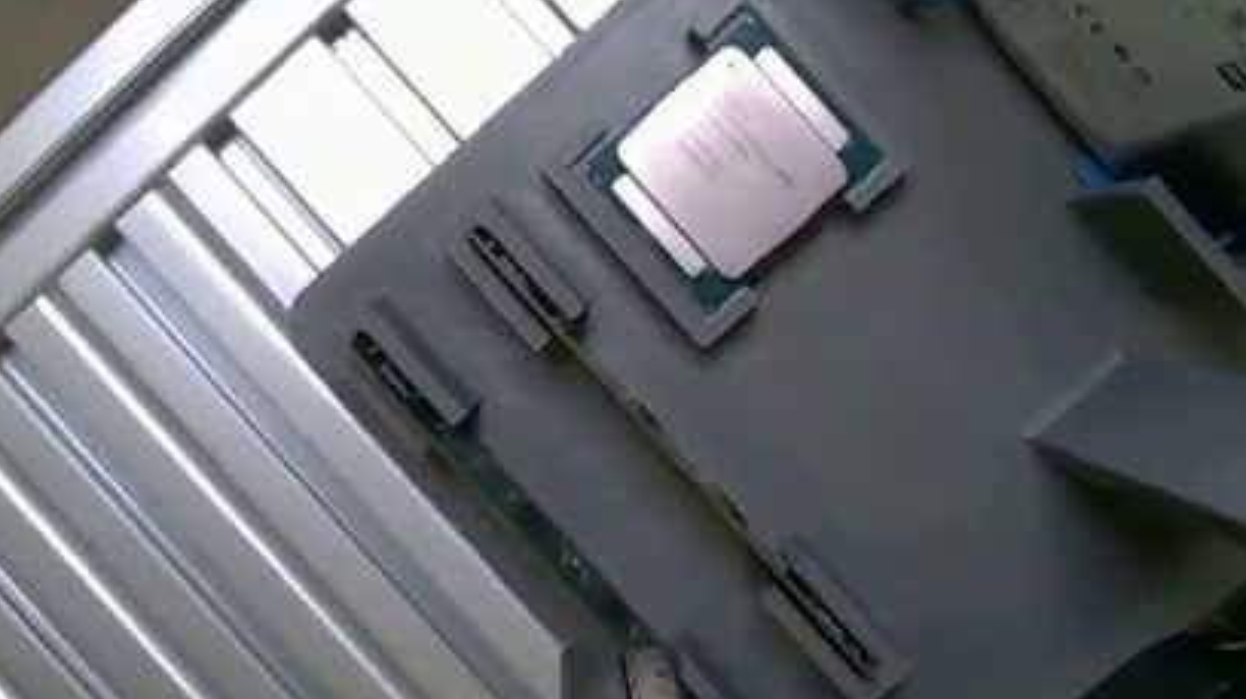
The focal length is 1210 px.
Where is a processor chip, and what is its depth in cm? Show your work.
Pixel: (728, 166)
Endpoints: (652, 230), (812, 93)
Size in the image = √((812 − 652)² + (230 − 93)²) = 211 px
Real size ≈ 4.8 cm
Depth = focal length × real size / size in the image = 1210 × 4.8 / 211 = 27.5 cm
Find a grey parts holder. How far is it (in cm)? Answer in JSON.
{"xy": [865, 413], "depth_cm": 29.0}
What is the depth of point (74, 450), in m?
0.31
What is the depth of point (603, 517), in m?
0.29
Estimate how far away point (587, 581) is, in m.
0.28
